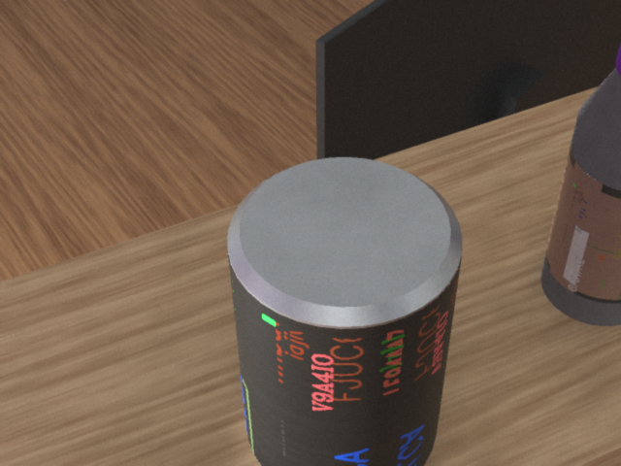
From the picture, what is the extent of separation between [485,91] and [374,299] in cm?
68.2

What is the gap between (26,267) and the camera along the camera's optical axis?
116.8 centimetres

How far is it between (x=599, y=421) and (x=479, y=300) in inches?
2.92

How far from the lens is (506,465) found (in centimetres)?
37.0

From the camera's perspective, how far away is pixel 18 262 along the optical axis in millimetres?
1174

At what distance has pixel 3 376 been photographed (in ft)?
1.32

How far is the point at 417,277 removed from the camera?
290 millimetres

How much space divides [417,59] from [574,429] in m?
0.47

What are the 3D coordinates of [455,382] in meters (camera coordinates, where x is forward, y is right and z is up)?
(0.397, 0.059, -0.061)

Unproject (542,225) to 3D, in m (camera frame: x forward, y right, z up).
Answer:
(0.459, 0.109, 0.003)

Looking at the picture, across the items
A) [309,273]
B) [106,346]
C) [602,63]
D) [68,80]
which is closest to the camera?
[309,273]

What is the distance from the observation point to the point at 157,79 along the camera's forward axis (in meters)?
1.43

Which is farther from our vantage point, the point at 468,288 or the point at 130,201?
the point at 130,201

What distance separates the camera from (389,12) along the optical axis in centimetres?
72.6

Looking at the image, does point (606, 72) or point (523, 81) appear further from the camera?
point (606, 72)

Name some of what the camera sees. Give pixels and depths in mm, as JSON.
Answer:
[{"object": "can", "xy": [343, 313], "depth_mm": 282}]

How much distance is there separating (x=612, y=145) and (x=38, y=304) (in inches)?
9.82

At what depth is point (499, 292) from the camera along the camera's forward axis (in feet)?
1.41
